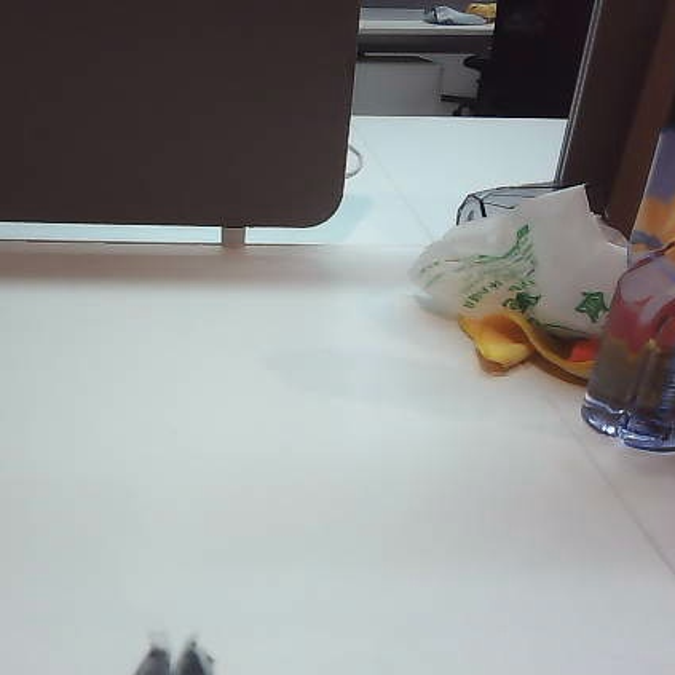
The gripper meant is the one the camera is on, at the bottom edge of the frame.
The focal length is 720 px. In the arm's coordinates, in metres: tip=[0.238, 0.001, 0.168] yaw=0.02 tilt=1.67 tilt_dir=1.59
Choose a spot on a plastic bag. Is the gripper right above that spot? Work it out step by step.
Plastic bag: at (524, 264)
Going straight down, the gripper lands: below the image
Gap right in the image: about 0.180 m
Gap up in the image: about 0.383 m
Image right, in the arm's axes = (cos(yaw), sin(yaw)) = (cos(0.02), sin(0.02)) = (1.000, 0.020)
Image up, in the arm's axes = (-sin(yaw), cos(yaw)) = (-0.020, 1.000)
Move = gap right * image right + gap up * image up = 0.180 * (1.000, 0.020) + 0.383 * (-0.020, 1.000) = (0.172, 0.387) m
New position = tip + move = (0.238, 0.001) + (0.172, 0.387) = (0.410, 0.388) m
Length of the move = sqrt(0.172^2 + 0.387^2) = 0.424 m
Lined up (within 0.02 m)? 0.424 >= 0.02, so no
